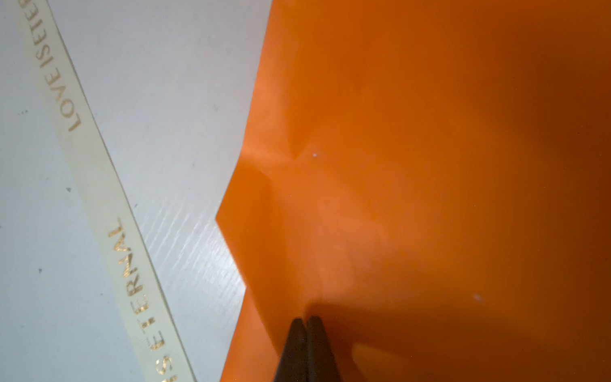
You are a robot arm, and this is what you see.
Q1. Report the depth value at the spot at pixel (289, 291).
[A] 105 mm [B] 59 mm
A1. A

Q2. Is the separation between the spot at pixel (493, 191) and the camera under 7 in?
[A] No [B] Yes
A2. B

